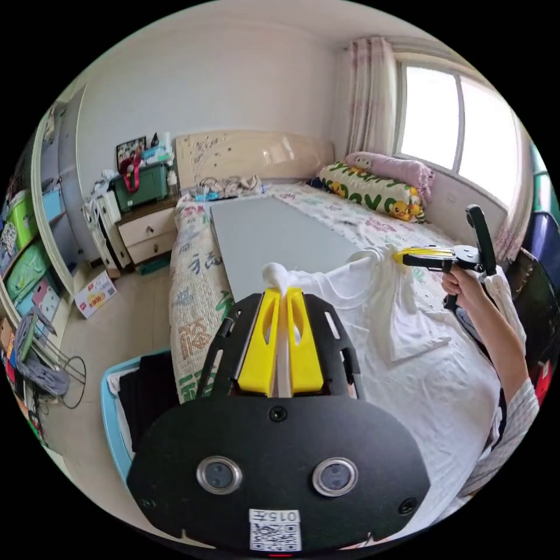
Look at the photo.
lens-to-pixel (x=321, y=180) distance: 218cm
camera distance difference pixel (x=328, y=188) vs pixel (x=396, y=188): 75cm
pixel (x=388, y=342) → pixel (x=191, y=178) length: 277cm
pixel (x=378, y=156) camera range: 157cm
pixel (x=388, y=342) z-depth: 37cm
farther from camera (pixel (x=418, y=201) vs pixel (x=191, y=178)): Pixel (x=191, y=178)
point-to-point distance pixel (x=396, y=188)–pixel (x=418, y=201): 41cm
